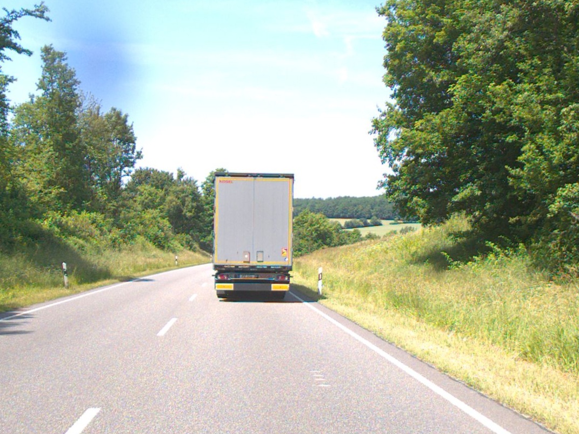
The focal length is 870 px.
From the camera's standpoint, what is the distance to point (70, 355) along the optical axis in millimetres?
12907

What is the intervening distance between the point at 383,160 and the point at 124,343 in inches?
1074

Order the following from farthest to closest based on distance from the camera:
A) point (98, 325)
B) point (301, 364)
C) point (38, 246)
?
point (38, 246), point (98, 325), point (301, 364)

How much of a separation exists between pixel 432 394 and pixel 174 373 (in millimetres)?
3386

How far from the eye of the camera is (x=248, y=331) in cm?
1736

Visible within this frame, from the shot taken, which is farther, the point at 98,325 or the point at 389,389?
the point at 98,325

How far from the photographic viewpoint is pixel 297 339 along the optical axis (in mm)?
15997

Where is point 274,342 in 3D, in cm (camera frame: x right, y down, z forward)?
(-26, 211, 1530)

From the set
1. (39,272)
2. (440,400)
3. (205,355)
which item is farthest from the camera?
(39,272)

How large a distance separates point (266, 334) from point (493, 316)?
14.4 feet

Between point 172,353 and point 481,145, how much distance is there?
22.2 metres

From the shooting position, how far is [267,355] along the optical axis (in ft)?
43.8

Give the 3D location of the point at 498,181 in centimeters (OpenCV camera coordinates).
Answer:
(754, -123, 3191)

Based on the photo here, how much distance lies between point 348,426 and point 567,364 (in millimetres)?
5751

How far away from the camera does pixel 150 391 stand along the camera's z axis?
9759mm

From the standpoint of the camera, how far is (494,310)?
1667 cm

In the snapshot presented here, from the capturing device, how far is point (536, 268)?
26.2 m

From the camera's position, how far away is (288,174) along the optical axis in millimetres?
27134

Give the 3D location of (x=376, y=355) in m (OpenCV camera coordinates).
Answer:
(1.35, 2.05, 13.54)

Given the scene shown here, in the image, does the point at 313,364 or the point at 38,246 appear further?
the point at 38,246

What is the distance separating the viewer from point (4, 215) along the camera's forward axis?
58713 mm

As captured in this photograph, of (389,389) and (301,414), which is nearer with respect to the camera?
(301,414)

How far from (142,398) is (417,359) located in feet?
17.2
